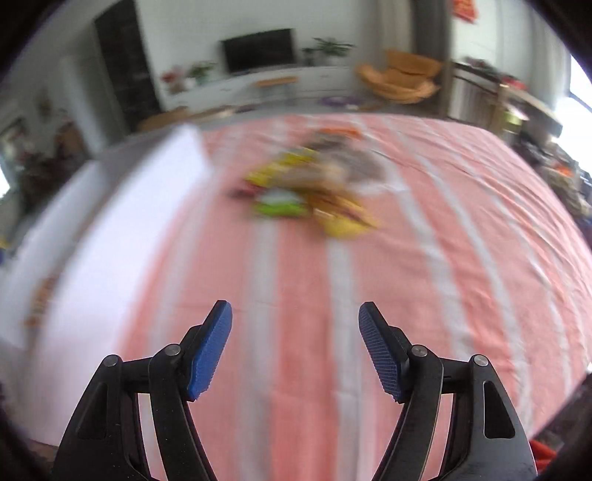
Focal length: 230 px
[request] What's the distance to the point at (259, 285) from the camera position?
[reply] From the viewpoint of this photo, the point at (259, 285) is 8.7 in away.
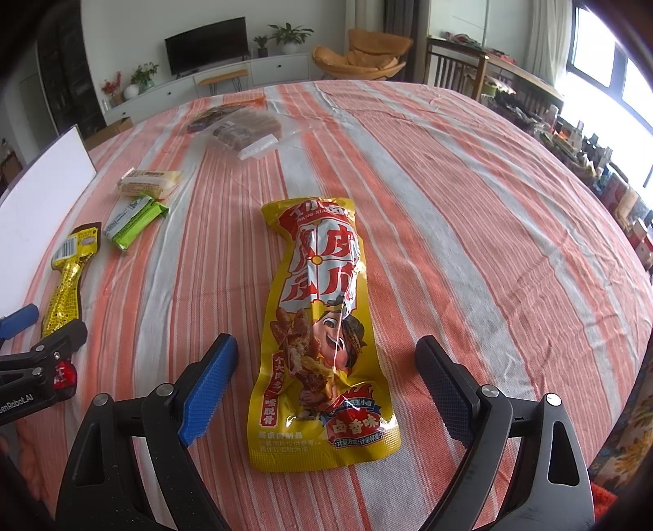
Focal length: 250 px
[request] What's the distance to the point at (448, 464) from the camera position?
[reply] From the viewpoint of this photo, the point at (448, 464) is 3.1 in away.
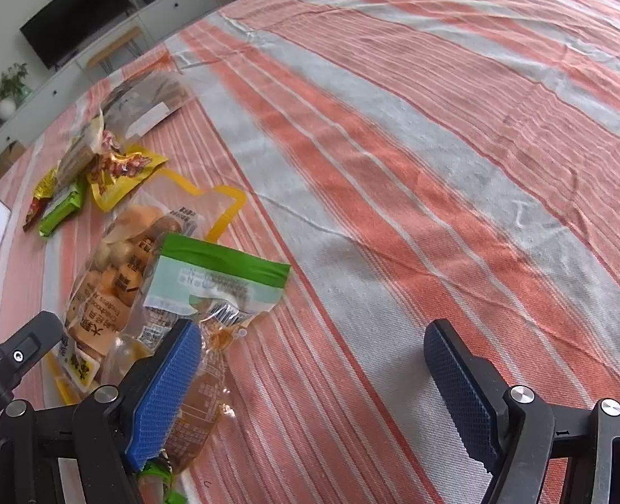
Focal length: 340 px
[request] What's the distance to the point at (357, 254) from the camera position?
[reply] From the viewpoint of this photo, the point at (357, 254) is 5.8 in away.
